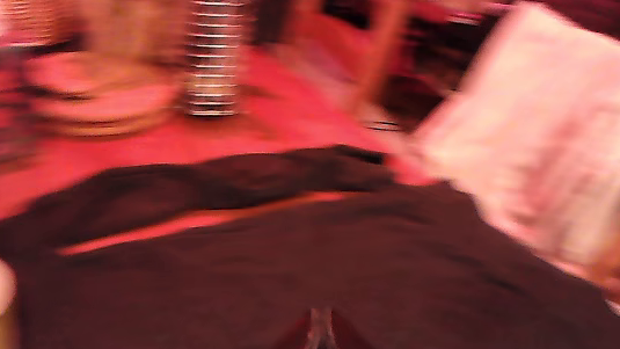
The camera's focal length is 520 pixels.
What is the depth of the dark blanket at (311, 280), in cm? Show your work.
Actual span: about 49.9 cm
Edges: (12, 265), (600, 296)
Apparent span = sqrt((600 - 12)^2 + (296 - 265)^2) = 589 px
Depth = focal length * actual span / apparent span = 520 * 49.9 / 589 = 44.1 cm
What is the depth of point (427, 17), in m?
2.307
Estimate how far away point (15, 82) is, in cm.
50.7
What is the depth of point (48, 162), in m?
0.555
